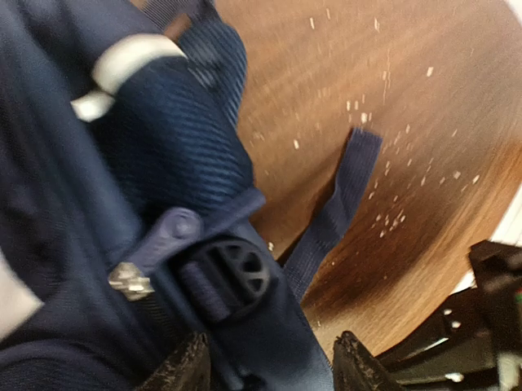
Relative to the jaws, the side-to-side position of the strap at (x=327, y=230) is 4.0 cm right.
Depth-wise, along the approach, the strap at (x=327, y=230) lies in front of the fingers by 10.2 cm.
